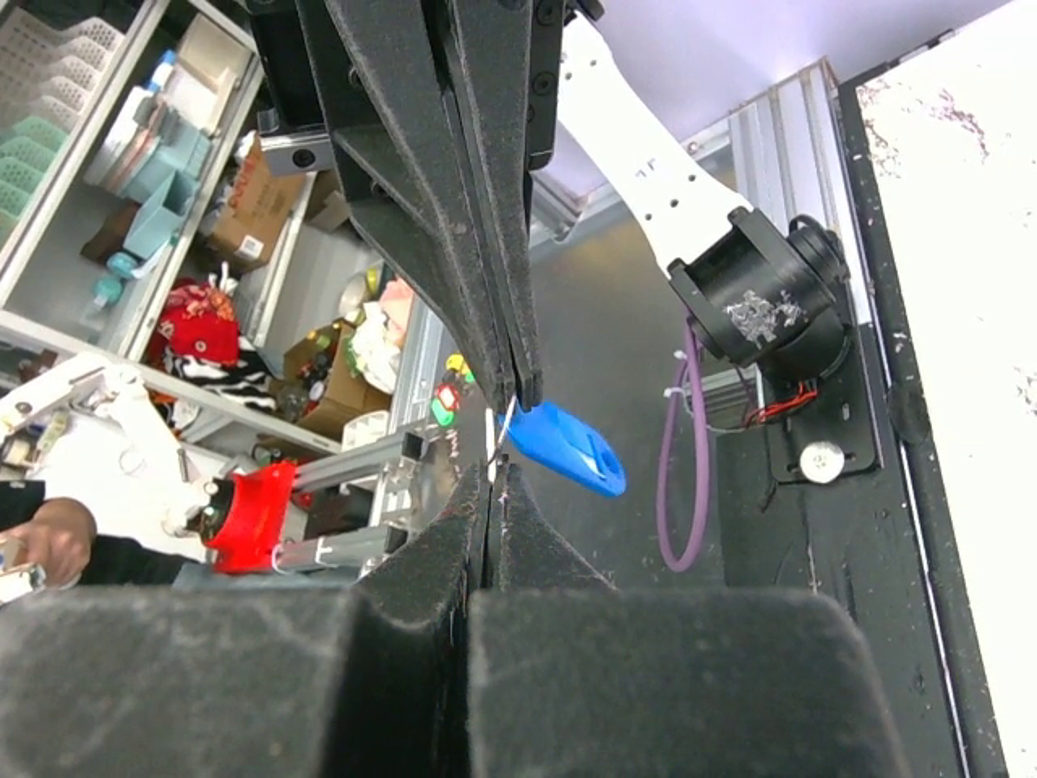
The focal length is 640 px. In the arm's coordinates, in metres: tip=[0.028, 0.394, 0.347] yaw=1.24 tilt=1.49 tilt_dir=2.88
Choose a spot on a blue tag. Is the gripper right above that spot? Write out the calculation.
Blue tag: at (564, 449)
Spot straight below the gripper: (898, 670)
Error right in the picture ≈ 0.016 m, ignoring height (the point only appears left of the landing spot because of the viewpoint)
Error up in the picture ≈ 0.005 m
Picture right, in the arm's axes = (cos(yaw), sin(yaw)) = (cos(1.24), sin(1.24)) = (0.325, 0.946)
Picture up, in the arm's axes = (-sin(yaw), cos(yaw)) = (-0.946, 0.325)
Move = error right · picture right + error up · picture up = 0.016 · (0.325, 0.946) + 0.005 · (-0.946, 0.325) = (0.000, 0.017) m
Target = tip + move = (0.028, 0.394) + (0.000, 0.017) = (0.028, 0.411) m
Distance to move = √(0.000² + 0.017²) = 0.017 m
Lined up (within 0.02 m)? 0.017 < 0.02, so yes
